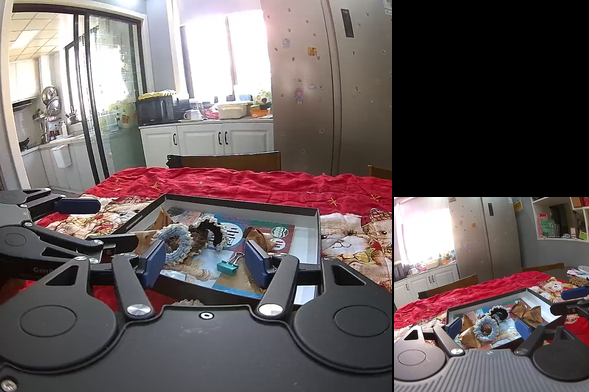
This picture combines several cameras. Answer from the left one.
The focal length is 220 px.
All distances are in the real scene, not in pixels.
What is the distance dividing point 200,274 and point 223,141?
1669 millimetres

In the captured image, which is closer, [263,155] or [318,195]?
[318,195]

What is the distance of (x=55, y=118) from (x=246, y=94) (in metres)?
3.224

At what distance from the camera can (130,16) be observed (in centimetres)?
178.3

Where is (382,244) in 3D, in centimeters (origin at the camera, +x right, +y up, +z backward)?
(31.2, -8.4, -27.4)

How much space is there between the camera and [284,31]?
1001mm

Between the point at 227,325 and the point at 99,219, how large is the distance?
501 millimetres

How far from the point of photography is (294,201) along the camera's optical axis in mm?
464

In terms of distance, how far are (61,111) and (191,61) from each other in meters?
2.557

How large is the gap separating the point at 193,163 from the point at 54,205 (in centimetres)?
71.4

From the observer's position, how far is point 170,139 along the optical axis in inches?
81.64

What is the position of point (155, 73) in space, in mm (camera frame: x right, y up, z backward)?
(-476, 1373, -2250)

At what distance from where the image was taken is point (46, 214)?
0.200 m

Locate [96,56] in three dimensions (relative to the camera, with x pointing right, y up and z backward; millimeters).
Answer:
(-961, 1304, -1666)

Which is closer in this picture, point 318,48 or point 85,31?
point 318,48

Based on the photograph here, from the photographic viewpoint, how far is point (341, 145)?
1.142 m

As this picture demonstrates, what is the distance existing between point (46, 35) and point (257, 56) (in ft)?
9.183

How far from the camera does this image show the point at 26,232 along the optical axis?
13.7 cm

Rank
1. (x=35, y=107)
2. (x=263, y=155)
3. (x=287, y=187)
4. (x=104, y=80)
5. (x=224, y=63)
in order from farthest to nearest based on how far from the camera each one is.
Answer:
1. (x=35, y=107)
2. (x=224, y=63)
3. (x=104, y=80)
4. (x=263, y=155)
5. (x=287, y=187)

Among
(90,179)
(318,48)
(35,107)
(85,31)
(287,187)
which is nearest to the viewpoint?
(287,187)

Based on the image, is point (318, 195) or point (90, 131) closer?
point (318, 195)

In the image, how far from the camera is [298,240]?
333mm

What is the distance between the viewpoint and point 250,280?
276 millimetres
